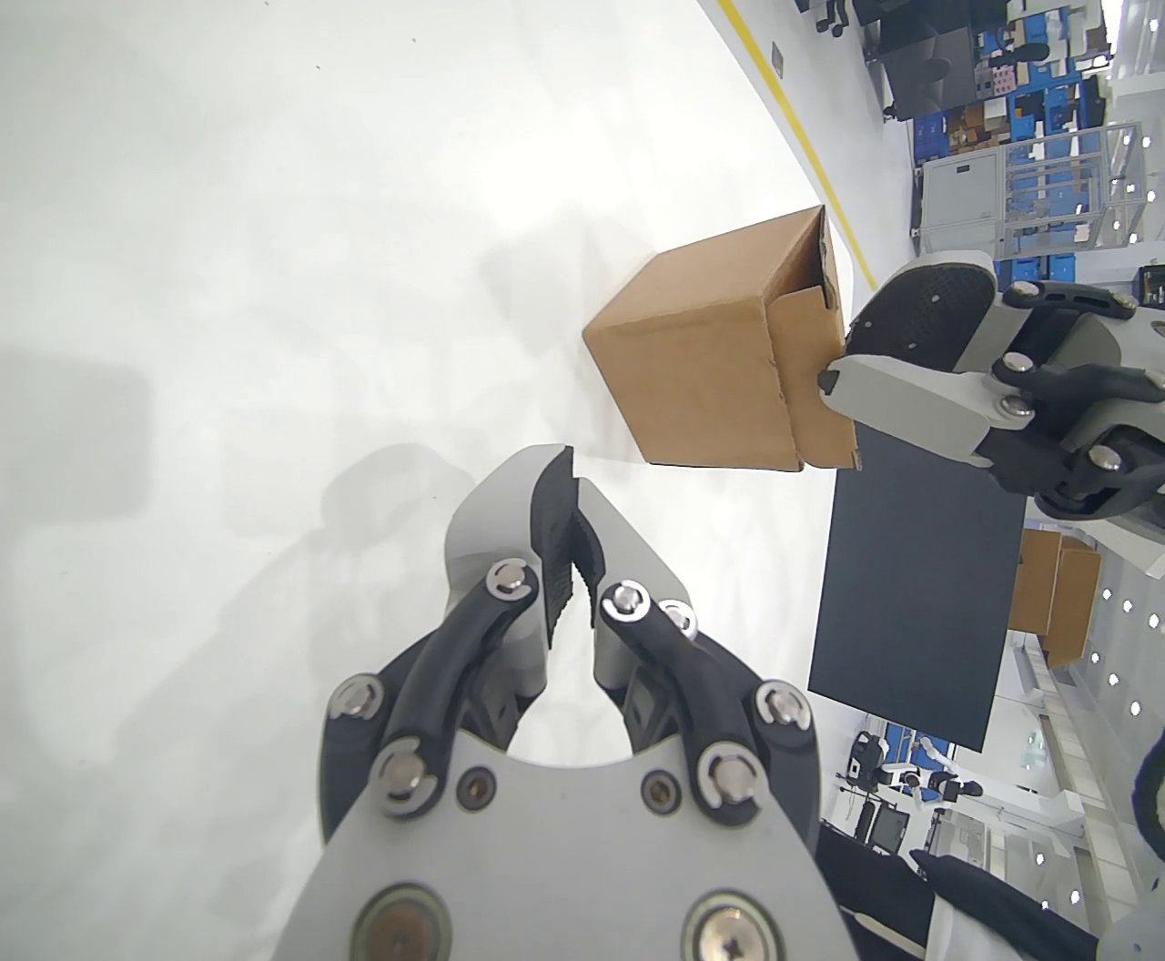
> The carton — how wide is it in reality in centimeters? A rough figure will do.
10 cm.
